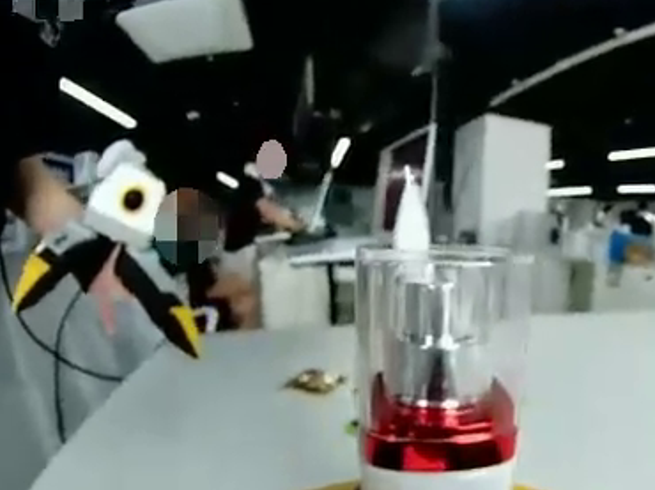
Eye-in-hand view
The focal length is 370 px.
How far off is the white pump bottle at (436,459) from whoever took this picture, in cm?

around 6.7 centimeters

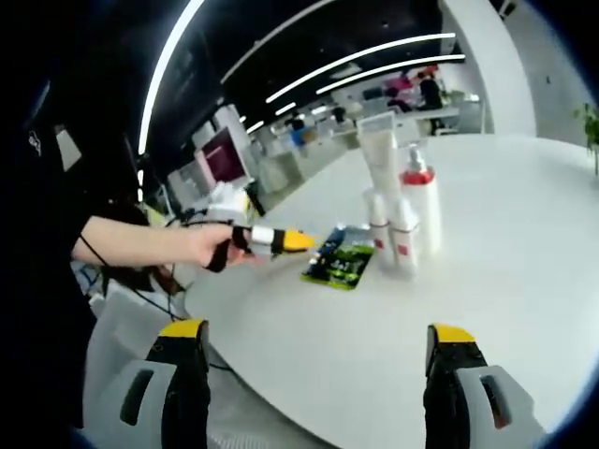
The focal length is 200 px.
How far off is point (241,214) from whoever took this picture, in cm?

around 31.2 centimeters

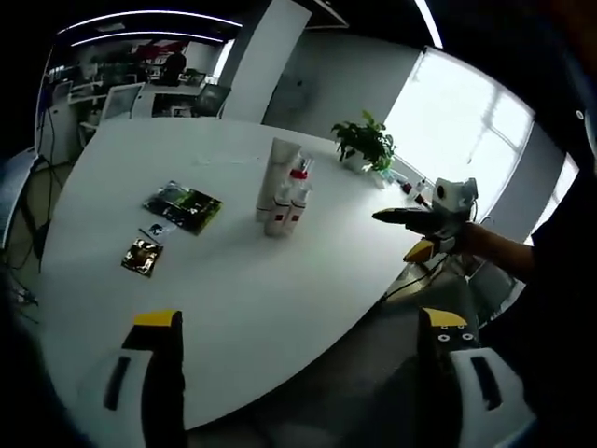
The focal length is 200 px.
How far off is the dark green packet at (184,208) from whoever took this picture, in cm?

around 35.6 centimeters

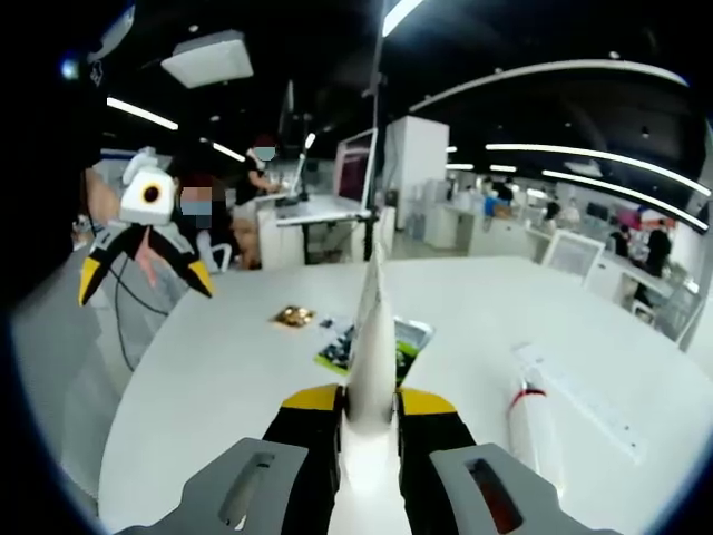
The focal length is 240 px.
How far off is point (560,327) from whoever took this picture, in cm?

around 36.9 centimeters

